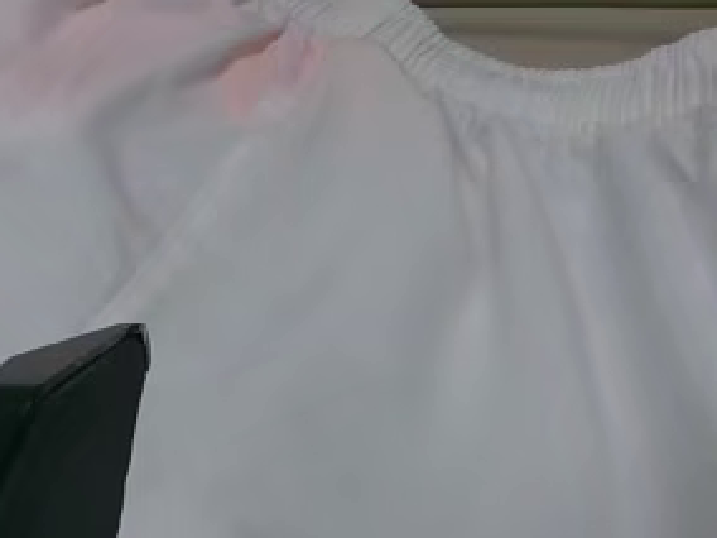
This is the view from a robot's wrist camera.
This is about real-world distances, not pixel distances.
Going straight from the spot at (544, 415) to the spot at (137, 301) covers ten centimetres.
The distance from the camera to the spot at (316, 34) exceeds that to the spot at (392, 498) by twelve centimetres.
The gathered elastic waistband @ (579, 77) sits thirty centimetres from the camera.
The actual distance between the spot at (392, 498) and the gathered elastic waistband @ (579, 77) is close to fifteen centimetres.
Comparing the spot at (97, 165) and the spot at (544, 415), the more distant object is the spot at (97, 165).
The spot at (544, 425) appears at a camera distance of twenty-two centimetres.
